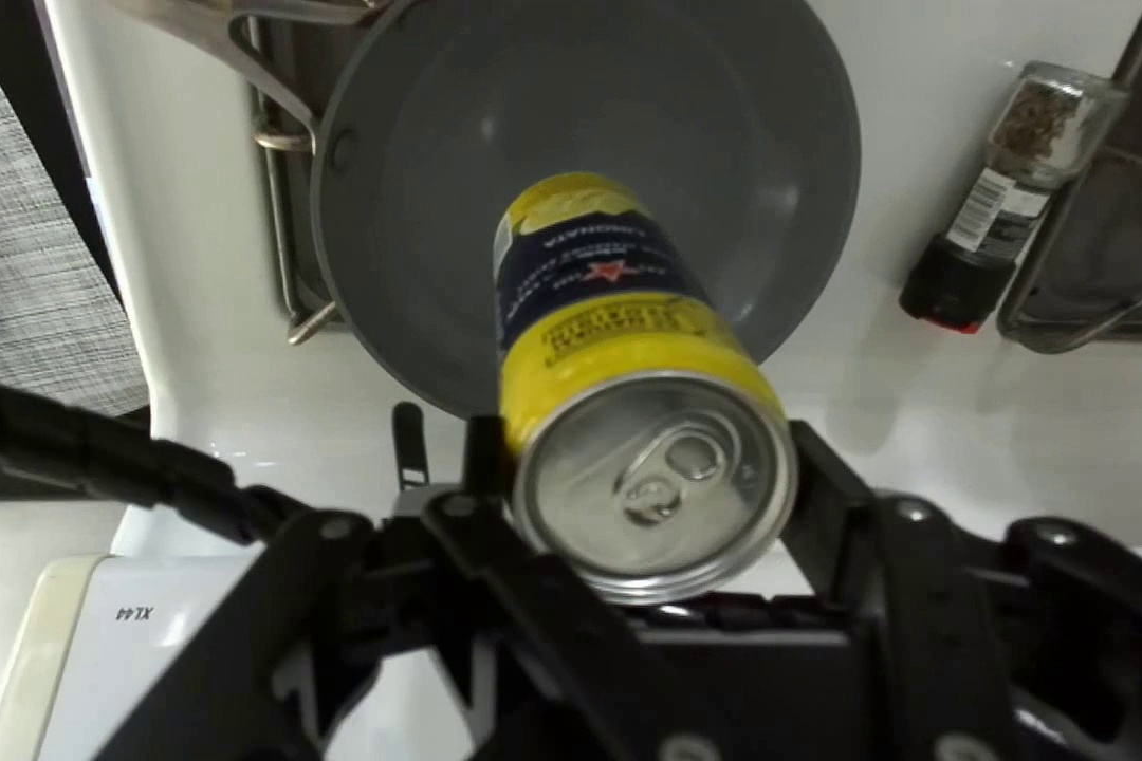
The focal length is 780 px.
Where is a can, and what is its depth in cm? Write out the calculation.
Position in the image: (649, 442)
Edge pixels: (517, 460), (722, 319)
Size in the image = √((722 - 517)² + (460 - 319)²) = 249 px
Real size ≈ 5.2 cm
Depth = focal length · real size / size in the image = 780 · 5.2 / 249 = 16.3 cm
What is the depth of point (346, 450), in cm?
45.2
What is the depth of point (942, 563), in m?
0.102
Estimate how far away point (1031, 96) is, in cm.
33.7
